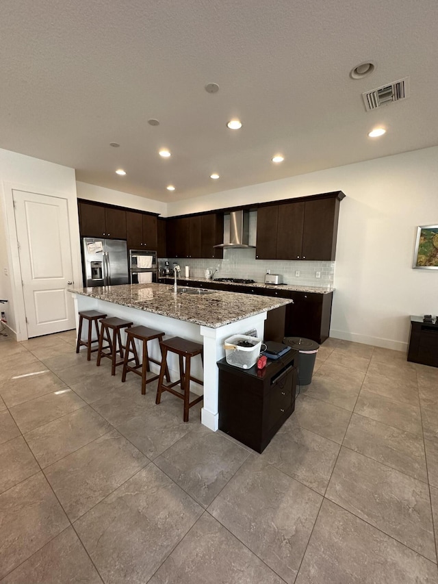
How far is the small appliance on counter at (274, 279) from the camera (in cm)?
455.9
